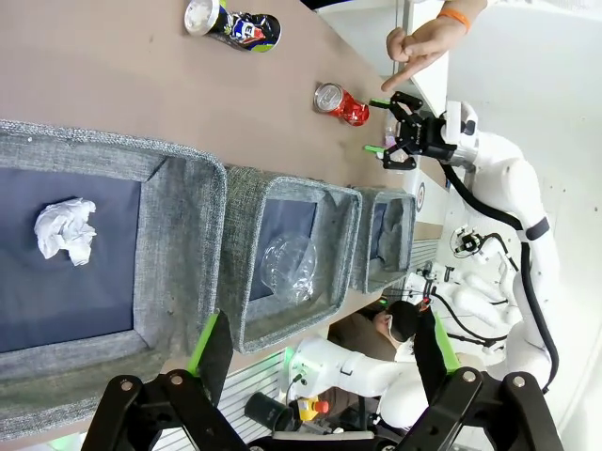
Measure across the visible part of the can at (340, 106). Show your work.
True size: about 4.5 cm
Opposite edges: (336, 117), (346, 92)
Size in pixels = sqrt((346 - 336)^2 + (117 - 92)^2) = 27 px
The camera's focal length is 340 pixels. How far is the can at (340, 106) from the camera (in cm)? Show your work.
Depth = focal length * true size / size in pixels = 340 * 4.5 / 27 = 56.7 cm
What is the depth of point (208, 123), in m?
0.374
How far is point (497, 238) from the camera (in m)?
1.723
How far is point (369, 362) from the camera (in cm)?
86.6
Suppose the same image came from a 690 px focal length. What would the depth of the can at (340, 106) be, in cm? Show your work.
Depth = focal length * true size / size in pixels = 690 * 4.5 / 27 = 115.0 cm
